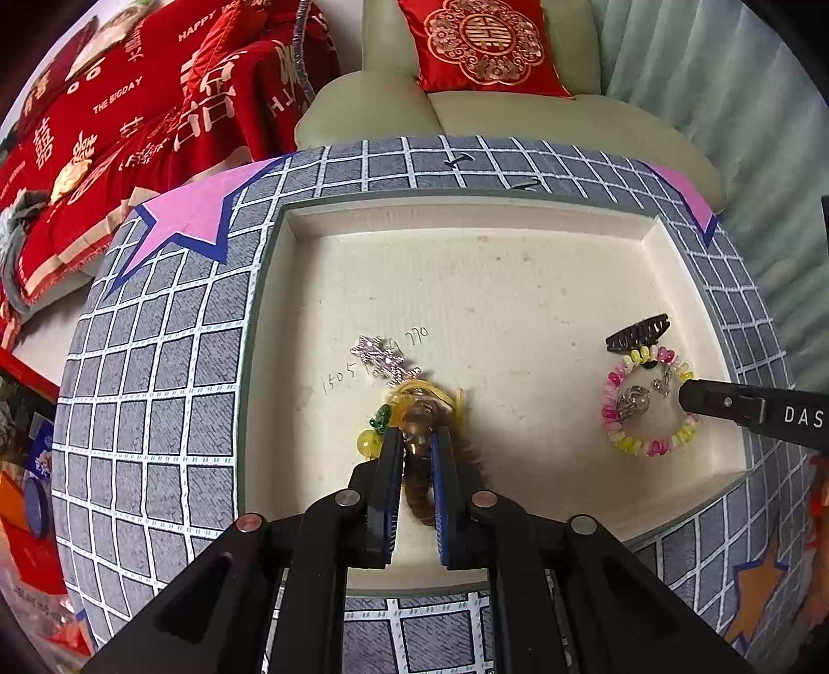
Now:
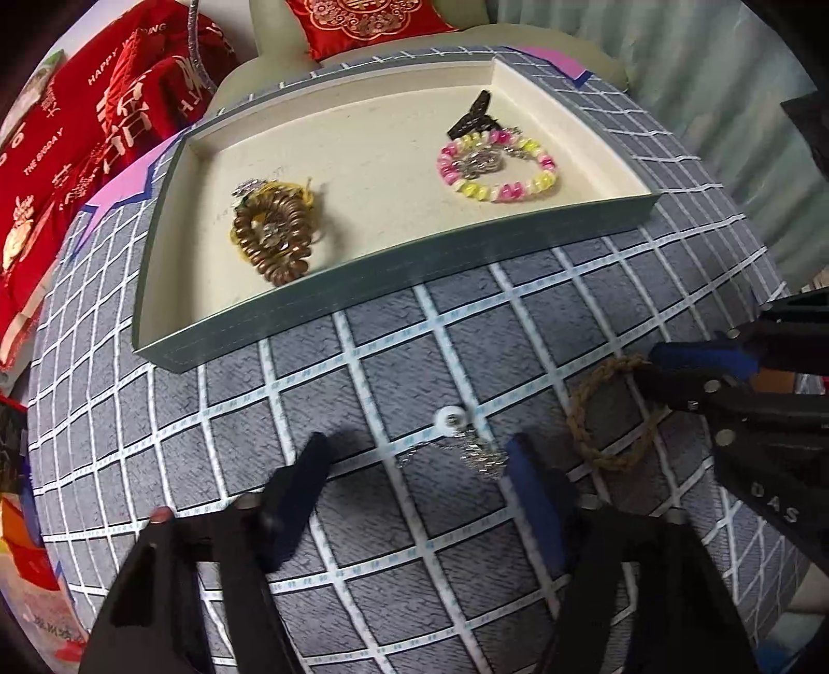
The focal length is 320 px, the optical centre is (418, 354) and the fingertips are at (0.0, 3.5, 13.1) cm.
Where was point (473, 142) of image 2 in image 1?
[633, 364]
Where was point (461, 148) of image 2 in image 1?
[624, 374]
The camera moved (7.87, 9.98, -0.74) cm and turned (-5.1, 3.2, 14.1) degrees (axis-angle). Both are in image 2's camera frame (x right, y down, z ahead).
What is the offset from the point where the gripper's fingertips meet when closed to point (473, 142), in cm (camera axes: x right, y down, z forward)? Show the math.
Same point in image 1: (633, 364)
Lens distortion: too large to triangulate
Estimated depth ≈ 16.6 cm
Right of the camera ≈ 3.4 cm
Down from the camera ≈ -13.3 cm
From the fingertips = (right, down, depth) - fingertips = (3.4, -13.3, 16.6) - (0.0, 3.5, 13.1) = (3.4, -16.8, 3.5) cm
Is that point where the fingertips would close? no
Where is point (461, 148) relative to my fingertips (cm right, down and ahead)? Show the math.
Same point in image 1: (624, 374)
Lens distortion: too large to triangulate
Estimated depth ≈ 16.5 cm
Right of the camera ≈ 2.7 cm
Down from the camera ≈ -12.6 cm
From the fingertips = (right, down, depth) - fingertips = (2.7, -12.6, 16.5) - (0.0, 3.5, 13.1) = (2.7, -16.1, 3.4) cm
Is that point where the fingertips would close? no
